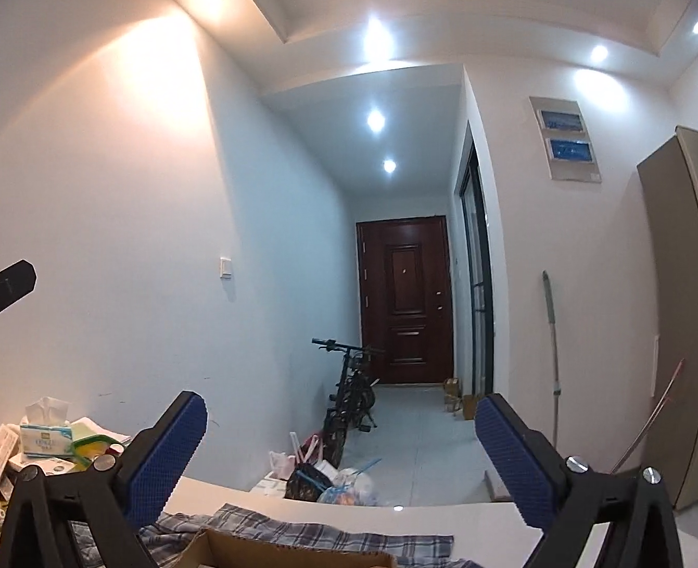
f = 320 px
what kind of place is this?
home interior with an entry hallway
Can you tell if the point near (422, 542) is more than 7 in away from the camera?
Yes
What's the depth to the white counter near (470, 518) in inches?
Approximately 14.9 in
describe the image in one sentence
Two gripper fingers with blue pads frame a view over a white surface with plaid cloth and a cardboard box, looking down a hallway with a bike and bags toward a dark reddish-brown door.
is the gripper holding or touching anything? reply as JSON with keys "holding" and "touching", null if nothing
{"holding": null, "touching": null}
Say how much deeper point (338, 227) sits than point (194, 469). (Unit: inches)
Approximately 95.8 in
